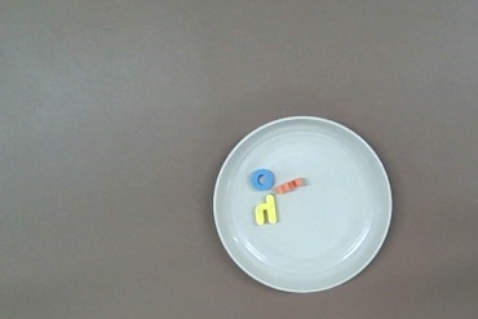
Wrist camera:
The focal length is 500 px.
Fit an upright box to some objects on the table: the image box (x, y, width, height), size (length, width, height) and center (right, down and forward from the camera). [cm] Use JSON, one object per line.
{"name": "white plate", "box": [213, 116, 178, 176], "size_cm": [19.5, 19.4, 1.7], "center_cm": [7.2, 5.3, 56.5]}

